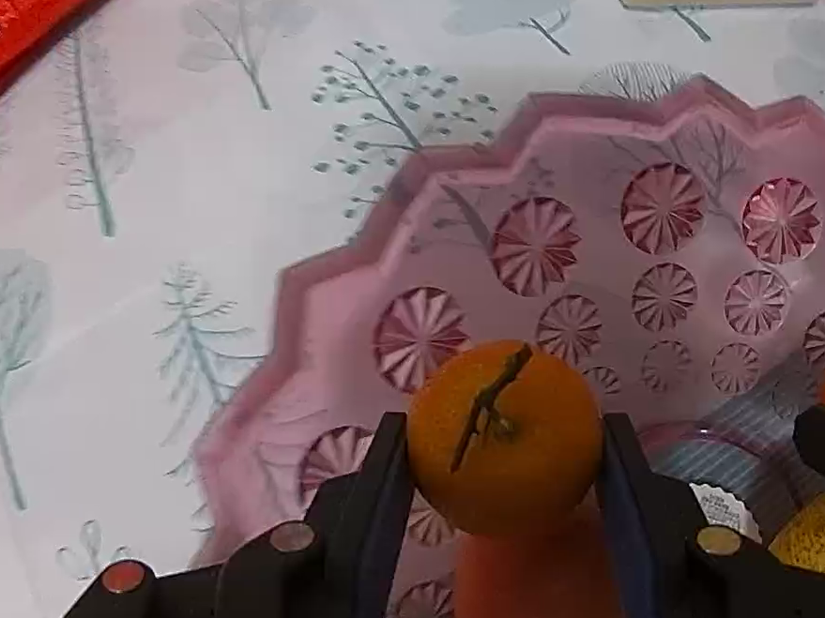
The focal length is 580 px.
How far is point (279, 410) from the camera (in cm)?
12.5
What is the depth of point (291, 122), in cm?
23.4
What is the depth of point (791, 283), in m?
0.180
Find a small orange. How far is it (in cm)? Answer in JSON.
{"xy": [527, 468], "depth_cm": 9.3}
